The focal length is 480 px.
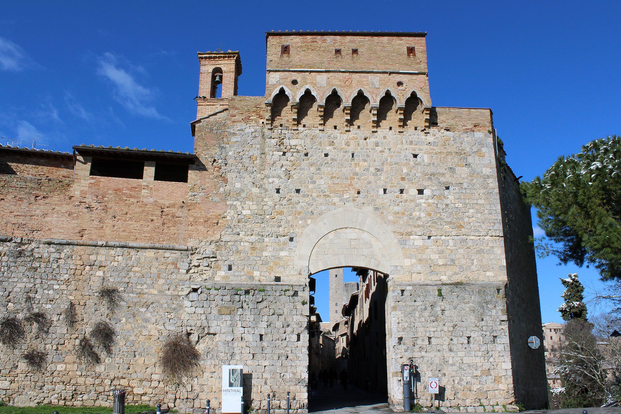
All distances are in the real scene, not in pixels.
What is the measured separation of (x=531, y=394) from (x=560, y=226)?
5785 mm

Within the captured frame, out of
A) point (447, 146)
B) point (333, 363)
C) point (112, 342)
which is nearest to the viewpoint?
point (112, 342)

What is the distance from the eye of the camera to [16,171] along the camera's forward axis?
17.1 metres

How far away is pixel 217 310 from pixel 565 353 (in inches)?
1003

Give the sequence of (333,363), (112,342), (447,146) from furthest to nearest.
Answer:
(333,363) > (447,146) > (112,342)

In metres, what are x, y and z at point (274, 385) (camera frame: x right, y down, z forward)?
(-1.02, 4.99, 13.49)

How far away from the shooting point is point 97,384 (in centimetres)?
1332

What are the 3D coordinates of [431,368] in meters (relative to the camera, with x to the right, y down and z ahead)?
(3.50, 4.65, 13.78)

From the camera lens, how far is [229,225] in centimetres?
1499

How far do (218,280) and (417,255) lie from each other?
20.0 ft

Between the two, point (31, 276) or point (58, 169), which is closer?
point (31, 276)

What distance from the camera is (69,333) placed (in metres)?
13.6

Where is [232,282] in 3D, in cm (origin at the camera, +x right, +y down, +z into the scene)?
(-232, 225, 1442)

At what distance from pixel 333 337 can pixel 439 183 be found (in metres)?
53.3

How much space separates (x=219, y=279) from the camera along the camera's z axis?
47.4ft

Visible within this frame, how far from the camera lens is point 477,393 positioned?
13.6m

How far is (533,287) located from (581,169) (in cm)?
505

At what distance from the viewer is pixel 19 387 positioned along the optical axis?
13056mm

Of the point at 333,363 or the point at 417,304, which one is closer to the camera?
the point at 417,304

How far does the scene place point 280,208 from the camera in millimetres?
15209

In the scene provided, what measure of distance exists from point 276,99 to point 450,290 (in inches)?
330

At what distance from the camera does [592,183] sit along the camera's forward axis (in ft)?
51.7

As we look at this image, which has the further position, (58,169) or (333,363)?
(333,363)
